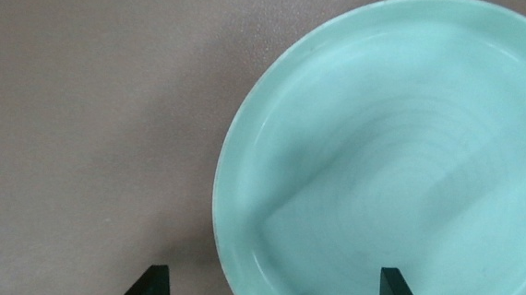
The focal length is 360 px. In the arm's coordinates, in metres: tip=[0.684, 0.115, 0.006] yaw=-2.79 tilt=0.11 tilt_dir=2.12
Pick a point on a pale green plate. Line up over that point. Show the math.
Pale green plate: pixel (412, 140)
Where the gripper would land: (276, 263)
Error right in the image ≈ 0.065 m
Error up in the image ≈ 0.059 m
Image right, in the arm's axes = (cos(yaw), sin(yaw)) = (cos(-2.79), sin(-2.79)) = (-0.939, -0.344)
Image up, in the arm's axes = (-sin(yaw), cos(yaw)) = (0.344, -0.939)
Move = error right × image right + error up × image up = 0.065 × (-0.939, -0.344) + 0.059 × (0.344, -0.939) = (-0.041, -0.078) m
New position = tip + move = (0.684, 0.115) + (-0.041, -0.078) = (0.643, 0.037) m
Length of the move = √((-0.041)² + (-0.078)²) = 0.088 m
Lined up before moving (within 0.02 m)? 0.088 ≥ 0.02, so no
